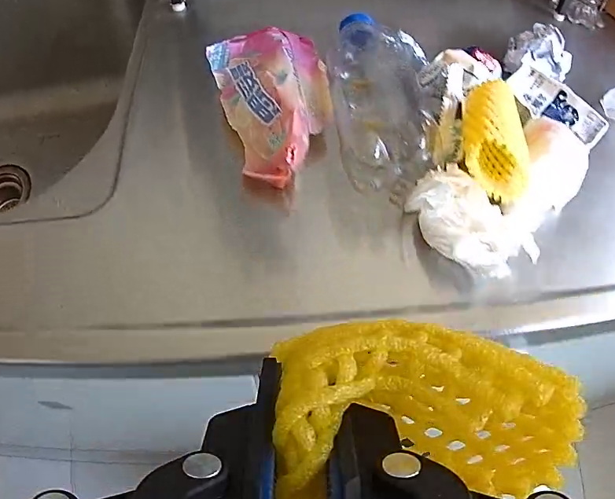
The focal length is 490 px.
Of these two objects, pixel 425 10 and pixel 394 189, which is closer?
pixel 394 189

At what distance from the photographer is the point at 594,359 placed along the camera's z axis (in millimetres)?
498

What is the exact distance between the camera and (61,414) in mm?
494

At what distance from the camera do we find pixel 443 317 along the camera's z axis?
10.55 inches

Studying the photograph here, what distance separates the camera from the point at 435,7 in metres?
0.425

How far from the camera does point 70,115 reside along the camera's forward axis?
63.4 cm

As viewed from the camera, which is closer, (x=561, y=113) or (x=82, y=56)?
(x=561, y=113)

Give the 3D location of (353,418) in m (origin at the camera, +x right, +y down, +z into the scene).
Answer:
(0.008, 0.031, 0.085)

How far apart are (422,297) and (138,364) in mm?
165

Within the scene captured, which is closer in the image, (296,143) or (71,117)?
(296,143)

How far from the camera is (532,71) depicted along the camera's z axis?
1.127ft

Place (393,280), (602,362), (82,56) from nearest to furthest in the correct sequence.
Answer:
(393,280) < (602,362) < (82,56)

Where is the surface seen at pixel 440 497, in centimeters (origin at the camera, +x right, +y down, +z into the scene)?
(2.1, 3.9, 6.7)

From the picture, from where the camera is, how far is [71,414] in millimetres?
490

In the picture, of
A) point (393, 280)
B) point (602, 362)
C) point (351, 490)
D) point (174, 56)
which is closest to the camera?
point (351, 490)

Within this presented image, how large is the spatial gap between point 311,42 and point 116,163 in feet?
0.620

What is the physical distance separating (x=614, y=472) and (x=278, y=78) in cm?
120.5

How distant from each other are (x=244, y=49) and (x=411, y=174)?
0.167 m

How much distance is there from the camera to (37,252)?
0.278 meters

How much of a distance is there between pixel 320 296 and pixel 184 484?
0.666 ft

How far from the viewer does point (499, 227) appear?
0.268 m

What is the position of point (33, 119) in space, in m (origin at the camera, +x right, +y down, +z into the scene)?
(-0.415, -0.198, 0.631)
